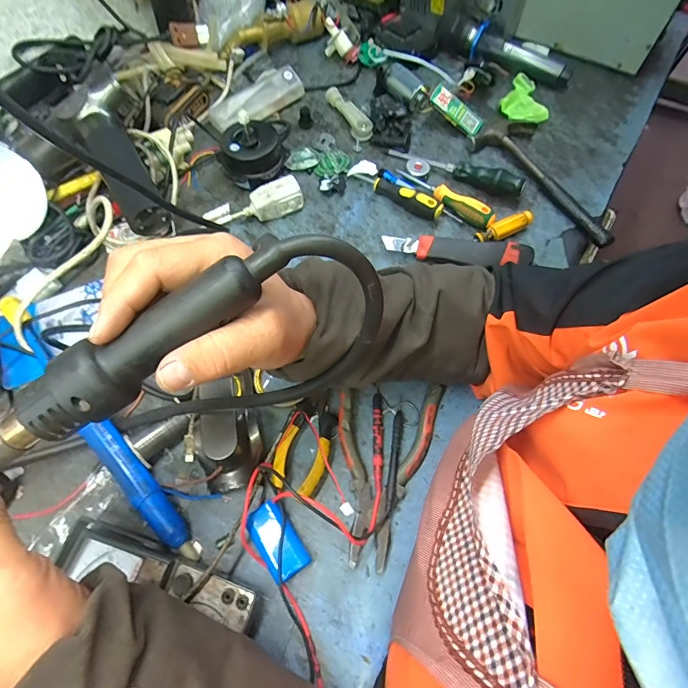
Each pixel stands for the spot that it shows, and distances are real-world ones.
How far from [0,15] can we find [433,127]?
627 mm

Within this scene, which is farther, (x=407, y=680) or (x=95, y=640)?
(x=407, y=680)

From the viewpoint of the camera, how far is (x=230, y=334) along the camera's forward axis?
0.21 meters

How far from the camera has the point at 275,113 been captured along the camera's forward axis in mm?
655

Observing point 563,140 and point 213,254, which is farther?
point 563,140

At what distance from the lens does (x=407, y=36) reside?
72.9 cm

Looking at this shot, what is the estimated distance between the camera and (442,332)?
0.35m

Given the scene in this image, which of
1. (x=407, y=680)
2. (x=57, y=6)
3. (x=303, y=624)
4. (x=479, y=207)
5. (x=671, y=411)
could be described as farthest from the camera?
(x=57, y=6)

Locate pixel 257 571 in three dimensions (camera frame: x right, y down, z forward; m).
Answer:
(-0.082, 0.213, 0.379)

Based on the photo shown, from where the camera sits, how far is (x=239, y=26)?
0.68m

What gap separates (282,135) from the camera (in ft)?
2.11

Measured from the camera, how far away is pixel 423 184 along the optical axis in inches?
22.24

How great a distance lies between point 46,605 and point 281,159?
1.784ft

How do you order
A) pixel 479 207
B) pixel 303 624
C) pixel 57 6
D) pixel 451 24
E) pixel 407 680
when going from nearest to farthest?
pixel 407 680, pixel 303 624, pixel 479 207, pixel 57 6, pixel 451 24

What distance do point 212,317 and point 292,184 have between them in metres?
0.39

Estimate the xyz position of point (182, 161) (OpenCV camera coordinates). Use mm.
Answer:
(-238, -270, 596)

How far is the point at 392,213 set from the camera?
1.837ft

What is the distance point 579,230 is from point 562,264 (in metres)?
0.06

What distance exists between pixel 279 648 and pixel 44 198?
581mm

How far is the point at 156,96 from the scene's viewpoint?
0.63 metres

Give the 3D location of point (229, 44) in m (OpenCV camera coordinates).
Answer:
(-0.193, -0.505, 0.680)

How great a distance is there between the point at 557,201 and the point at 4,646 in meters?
0.69

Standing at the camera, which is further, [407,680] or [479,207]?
[479,207]
